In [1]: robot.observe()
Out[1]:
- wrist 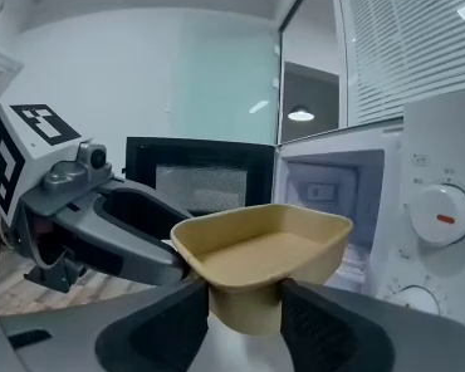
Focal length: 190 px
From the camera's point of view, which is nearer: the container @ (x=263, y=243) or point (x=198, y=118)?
Looking at the container @ (x=263, y=243) and point (x=198, y=118), what sits nearer the lens is the container @ (x=263, y=243).

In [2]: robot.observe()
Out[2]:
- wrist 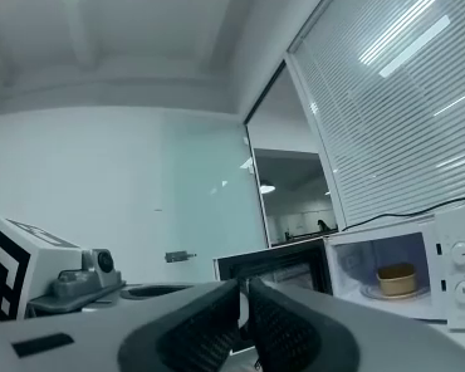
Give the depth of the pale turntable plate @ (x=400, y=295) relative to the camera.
Measured from the camera, the pale turntable plate @ (x=400, y=295) is 35.2 centimetres away.

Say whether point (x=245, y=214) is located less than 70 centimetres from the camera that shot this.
No.

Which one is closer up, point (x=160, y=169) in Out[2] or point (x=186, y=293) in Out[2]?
Measured from the camera, the closer of point (x=160, y=169) in Out[2] and point (x=186, y=293) in Out[2] is point (x=186, y=293) in Out[2].

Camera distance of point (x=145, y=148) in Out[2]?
The distance from the camera to point (x=145, y=148) in Out[2] is 167.6 centimetres.

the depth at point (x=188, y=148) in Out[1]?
The camera sees point (x=188, y=148) in Out[1] at a depth of 41.6 centimetres.

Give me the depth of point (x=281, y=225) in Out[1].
Along the camera's viewing axis, point (x=281, y=225) in Out[1] is 19.1 centimetres out.

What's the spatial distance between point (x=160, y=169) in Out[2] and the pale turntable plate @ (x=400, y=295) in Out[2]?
The real-world distance between point (x=160, y=169) in Out[2] and the pale turntable plate @ (x=400, y=295) in Out[2] is approximately 174.7 centimetres.

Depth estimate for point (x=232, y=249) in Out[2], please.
In camera coordinates, point (x=232, y=249) in Out[2] has a depth of 157.7 centimetres.

